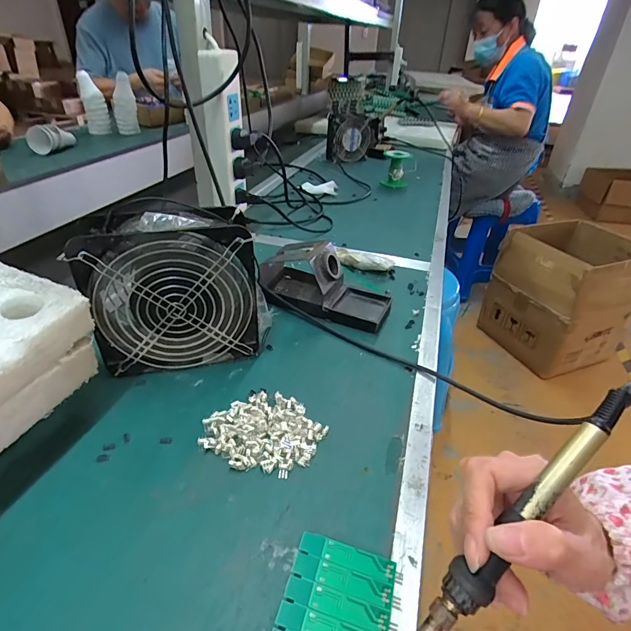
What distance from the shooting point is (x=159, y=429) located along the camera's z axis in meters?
0.344

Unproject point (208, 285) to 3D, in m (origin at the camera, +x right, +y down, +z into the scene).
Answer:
(-0.098, -0.027, 0.363)

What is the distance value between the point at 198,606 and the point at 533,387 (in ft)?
5.167

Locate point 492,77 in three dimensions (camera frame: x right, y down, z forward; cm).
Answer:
(79.5, -107.0, 177.8)

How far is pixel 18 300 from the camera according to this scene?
29.1cm

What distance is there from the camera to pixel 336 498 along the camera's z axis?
30.0 cm

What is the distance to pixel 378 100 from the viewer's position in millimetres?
1761

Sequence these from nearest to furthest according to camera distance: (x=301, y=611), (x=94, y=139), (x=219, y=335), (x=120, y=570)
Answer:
(x=301, y=611), (x=120, y=570), (x=219, y=335), (x=94, y=139)

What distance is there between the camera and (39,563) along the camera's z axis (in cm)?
25.5

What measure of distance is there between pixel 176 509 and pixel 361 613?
5.62 inches

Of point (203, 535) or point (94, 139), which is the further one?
point (94, 139)

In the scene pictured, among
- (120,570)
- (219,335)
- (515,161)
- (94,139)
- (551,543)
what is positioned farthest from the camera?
(515,161)

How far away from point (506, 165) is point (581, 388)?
3.165 ft

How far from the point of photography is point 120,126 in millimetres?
1333

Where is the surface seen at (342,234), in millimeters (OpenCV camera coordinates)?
(48, -144, 704)

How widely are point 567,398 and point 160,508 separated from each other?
160.4 cm

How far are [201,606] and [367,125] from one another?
117.7cm

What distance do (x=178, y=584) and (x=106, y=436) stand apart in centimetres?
14.2

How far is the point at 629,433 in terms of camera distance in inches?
53.35

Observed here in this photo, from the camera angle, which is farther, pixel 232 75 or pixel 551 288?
pixel 551 288

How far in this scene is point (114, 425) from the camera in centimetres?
34.5

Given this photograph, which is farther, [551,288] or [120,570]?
[551,288]

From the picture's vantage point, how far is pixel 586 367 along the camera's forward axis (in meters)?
1.619
